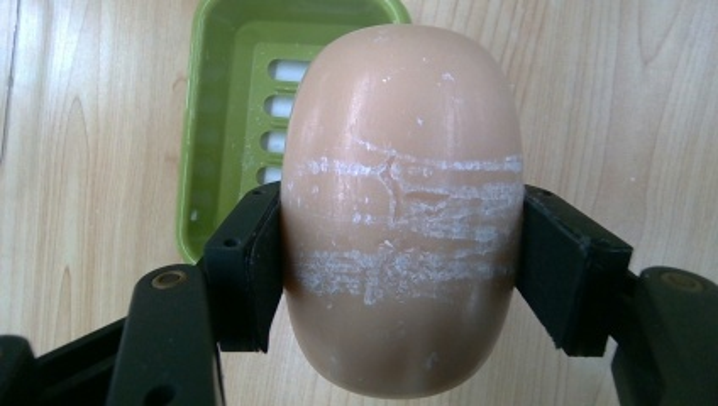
[INFO] the green soap dish @ (x=220, y=110) camera range: 16.5 cm
[INFO] the green soap dish @ (x=220, y=110)–the spot at pixel (x=353, y=366) distance: 12.9 cm
[INFO] camera depth of the spot at pixel (x=644, y=244): 16.4 cm
[INFO] the spot at pixel (x=300, y=178) range from camera: 8.0 cm
[INFO] viewer distance to the spot at pixel (x=353, y=366): 8.2 cm
